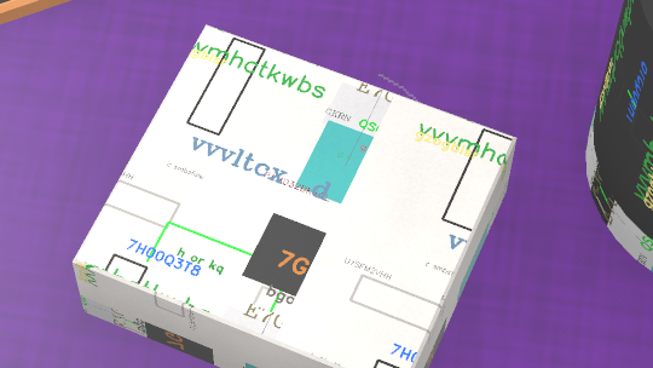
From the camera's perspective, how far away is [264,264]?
0.435 meters

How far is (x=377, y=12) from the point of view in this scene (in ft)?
1.669

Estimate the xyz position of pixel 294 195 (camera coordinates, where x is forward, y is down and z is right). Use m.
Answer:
(0.445, 0.003, -0.008)

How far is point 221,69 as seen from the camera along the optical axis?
463mm

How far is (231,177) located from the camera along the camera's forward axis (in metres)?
0.447

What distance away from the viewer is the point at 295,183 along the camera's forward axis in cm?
44.7

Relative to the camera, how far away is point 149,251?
0.437 metres

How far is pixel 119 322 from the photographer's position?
45.6cm

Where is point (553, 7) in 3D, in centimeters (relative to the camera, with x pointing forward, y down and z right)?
(51.0, -5.0, 6.4)

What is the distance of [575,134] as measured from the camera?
489 millimetres

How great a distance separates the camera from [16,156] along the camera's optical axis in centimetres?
48.4

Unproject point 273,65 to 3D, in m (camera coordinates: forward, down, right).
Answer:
(0.464, -0.031, -0.014)
